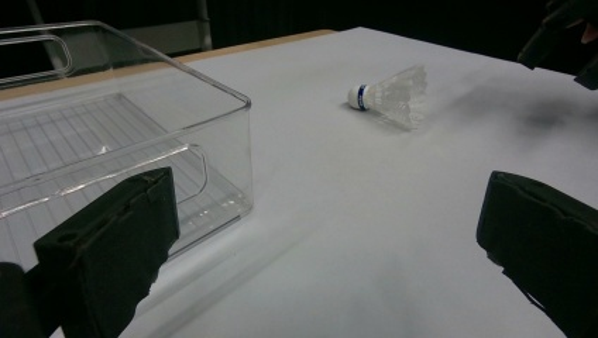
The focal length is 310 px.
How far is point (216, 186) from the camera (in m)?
0.171
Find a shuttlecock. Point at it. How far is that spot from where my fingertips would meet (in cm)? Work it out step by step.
Where the fingertips would meet: at (326, 186), depth: about 11.2 cm
Shuttlecock: at (391, 95), depth: about 30.3 cm
Forward = object depth - fingertip depth = 30.3 - 11.2 = 19.1 cm
Right of the fingertips: about 8.3 cm
Down from the fingertips: about -8.0 cm
Straight-line distance = sqrt(forward^2 + right^2 + down^2) = sqrt(19.1^2 + 8.3^2 + (-8.0)^2) = 22.3 cm
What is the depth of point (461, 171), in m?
0.255
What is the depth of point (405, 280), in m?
0.168
